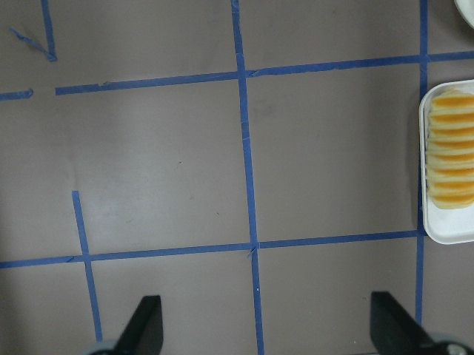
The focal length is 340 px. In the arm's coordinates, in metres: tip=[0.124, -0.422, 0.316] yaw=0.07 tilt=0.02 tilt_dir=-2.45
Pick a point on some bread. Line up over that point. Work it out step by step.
Bread: pixel (449, 148)
Going straight down, the gripper lands at: (251, 190)
Offset right in the picture ≈ 0.247 m
Offset up in the picture ≈ 0.056 m
Picture right, in the arm's axes = (cos(yaw), sin(yaw)) = (cos(0.07), sin(0.07)) = (0.998, 0.070)
Picture up, in the arm's axes = (-sin(yaw), cos(yaw)) = (-0.070, 0.998)
Move = offset right × picture right + offset up × picture up = 0.247 × (0.998, 0.070) + 0.056 × (-0.070, 0.998) = (0.243, 0.073) m
Goal = tip + move = (0.124, -0.422) + (0.243, 0.073) = (0.367, -0.349) m
Distance to move = √(0.243² + 0.073²) = 0.254 m
Lined up already (within 0.02 m)? 0.254 ≥ 0.02, so no
